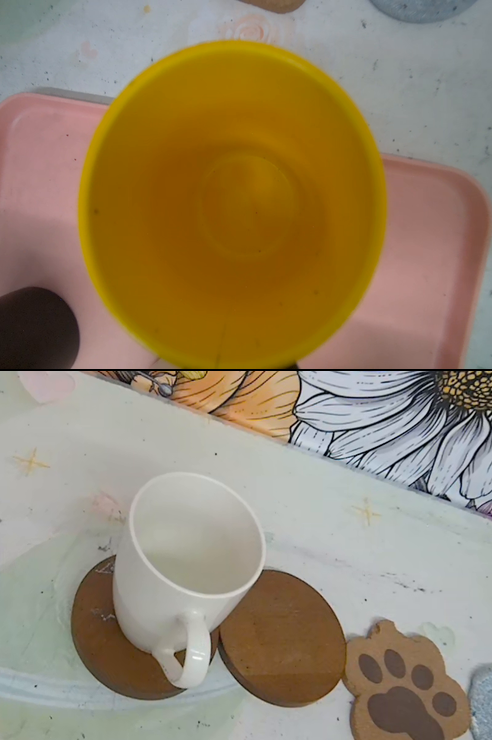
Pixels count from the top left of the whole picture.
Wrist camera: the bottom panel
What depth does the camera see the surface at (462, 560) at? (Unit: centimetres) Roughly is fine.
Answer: 56
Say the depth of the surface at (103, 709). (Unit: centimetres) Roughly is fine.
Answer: 33
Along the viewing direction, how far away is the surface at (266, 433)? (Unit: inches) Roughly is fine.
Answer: 23
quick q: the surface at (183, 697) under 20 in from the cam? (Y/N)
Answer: Y
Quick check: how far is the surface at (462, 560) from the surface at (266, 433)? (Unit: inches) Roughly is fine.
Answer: 9
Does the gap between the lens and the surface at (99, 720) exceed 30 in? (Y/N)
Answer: N
